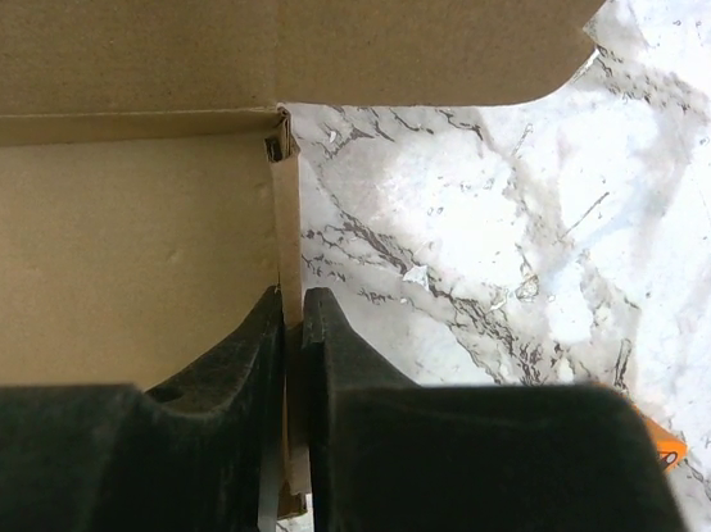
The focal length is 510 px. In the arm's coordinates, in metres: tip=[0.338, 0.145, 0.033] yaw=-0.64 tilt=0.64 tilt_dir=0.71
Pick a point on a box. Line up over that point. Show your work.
Box: at (71, 236)
Spot straight below the gripper: (290, 275)
Offset right in the picture: about -0.067 m
Offset up in the picture: about 0.016 m
Picture right, in the arm's axes = (cos(yaw), sin(yaw)) = (cos(-0.64), sin(-0.64)) = (0.802, -0.597)
Picture up, in the arm's axes = (-sin(yaw), cos(yaw)) = (0.597, 0.802)
Move = offset right * picture right + offset up * picture up = -0.067 * (0.802, -0.597) + 0.016 * (0.597, 0.802) = (-0.044, 0.053) m
New position = tip + move = (0.338, 0.145) + (-0.044, 0.053) = (0.294, 0.198) m
Distance to move = sqrt((-0.044)^2 + 0.053^2) = 0.069 m
Lined up before moving (within 0.02 m)? 0.069 >= 0.02, so no
